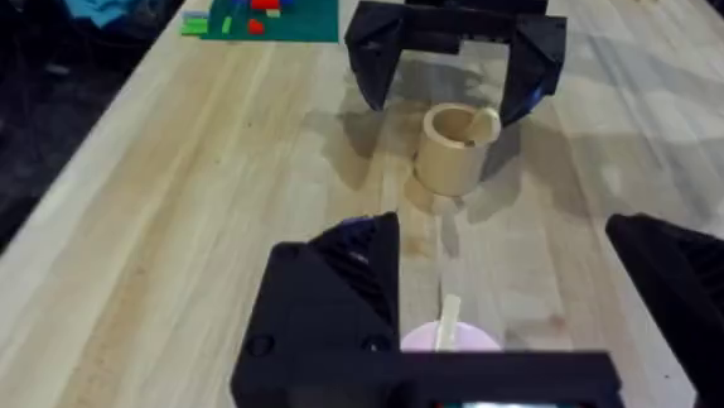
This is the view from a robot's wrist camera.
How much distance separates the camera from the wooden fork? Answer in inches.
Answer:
About 12.2 inches
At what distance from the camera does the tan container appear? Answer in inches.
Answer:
About 14.5 inches
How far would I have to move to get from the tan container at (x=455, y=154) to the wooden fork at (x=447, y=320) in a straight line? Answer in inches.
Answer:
About 5.1 inches
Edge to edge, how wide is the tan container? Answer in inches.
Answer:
About 2.2 inches
